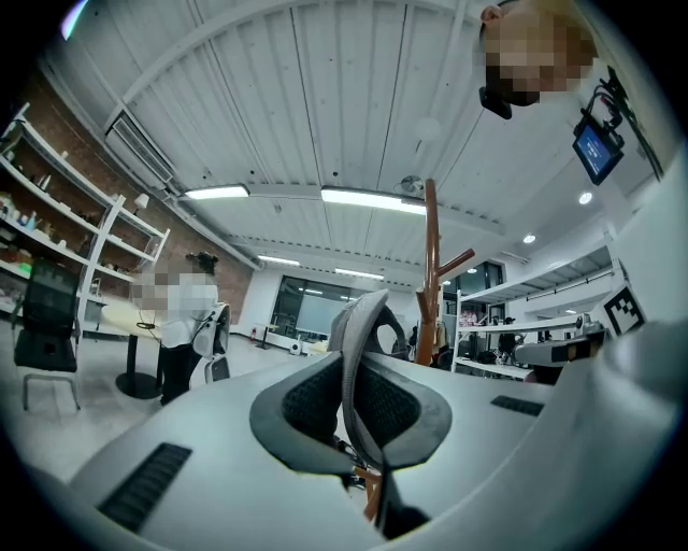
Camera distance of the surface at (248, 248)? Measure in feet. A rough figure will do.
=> 14 feet
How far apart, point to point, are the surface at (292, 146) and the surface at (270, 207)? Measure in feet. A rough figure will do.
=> 4 feet
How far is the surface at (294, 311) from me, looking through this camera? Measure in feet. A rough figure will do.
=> 17 feet
